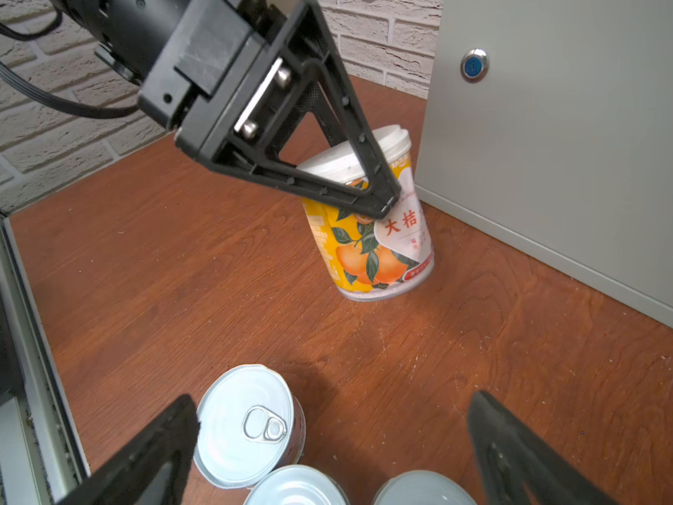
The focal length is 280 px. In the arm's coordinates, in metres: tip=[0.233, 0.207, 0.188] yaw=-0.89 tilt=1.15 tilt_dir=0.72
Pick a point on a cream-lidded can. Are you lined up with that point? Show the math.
Cream-lidded can: pixel (251, 437)
Where the gripper would land if lowered straight down: (347, 458)
Gap right in the picture ≈ -0.066 m
Gap up in the picture ≈ 0.008 m
Picture right, in the arm's axes = (cos(yaw), sin(yaw)) = (cos(-0.89), sin(-0.89)) = (0.629, -0.777)
Picture up, in the arm's axes = (-sin(yaw), cos(yaw)) = (0.777, 0.629)
Move = gap right × picture right + gap up × picture up = -0.066 × (0.629, -0.777) + 0.008 × (0.777, 0.629) = (-0.035, 0.056) m
Target = tip + move = (0.233, 0.207) + (-0.035, 0.056) = (0.198, 0.263) m
Distance to move = √((-0.035)² + 0.056²) = 0.066 m
Lined up (within 0.02 m)? 0.066 ≥ 0.02, so no
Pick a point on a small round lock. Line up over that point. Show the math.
Small round lock: pixel (475, 60)
Where the gripper would land if lowered straight down: (347, 458)
Gap right in the picture ≈ 0.136 m
Gap up in the picture ≈ 0.268 m
Picture right, in the arm's axes = (cos(yaw), sin(yaw)) = (cos(-0.89), sin(-0.89)) = (0.629, -0.777)
Picture up, in the arm's axes = (-sin(yaw), cos(yaw)) = (0.777, 0.629)
Move = gap right × picture right + gap up × picture up = 0.136 × (0.629, -0.777) + 0.268 × (0.777, 0.629) = (0.294, 0.063) m
Target = tip + move = (0.233, 0.207) + (0.294, 0.063) = (0.527, 0.270) m
Distance to move = √(0.294² + 0.063²) = 0.301 m
Lined up to begin with (within 0.02 m)? 0.301 ≥ 0.02, so no
